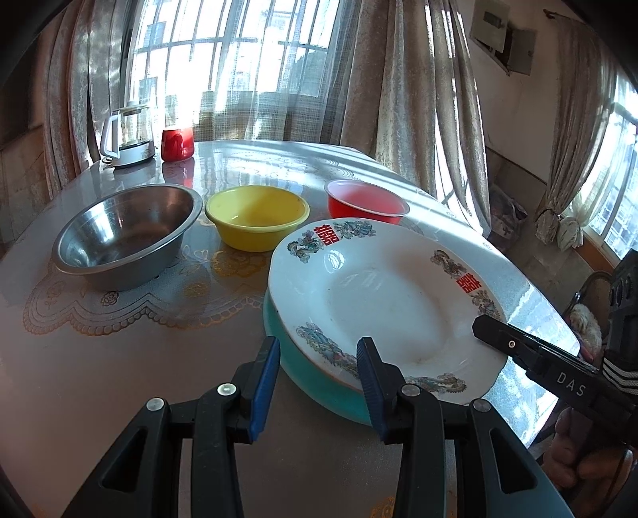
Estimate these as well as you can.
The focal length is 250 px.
- Camera-to-white plate at (383, 303) range? Answer in a sentence.
- From where the picture was taken, the white plate at (383, 303) is about 7.9 inches away.
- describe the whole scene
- A glossy table by bright, curtained windows holds several bowls, stacked plates, a red cup and a clear pitcher-like container. Black gripper fingers with blue edges reach in from the bottom, and another black device marked DAS, with a hand near it, is at the right.
- For this image, is the camera closer to the teal plate at (319, 383) or not, when compared with the point at (315, 353)?
- nope
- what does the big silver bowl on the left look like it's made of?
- Shiny metal, likely stainless steel
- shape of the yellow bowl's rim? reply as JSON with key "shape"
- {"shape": "round"}
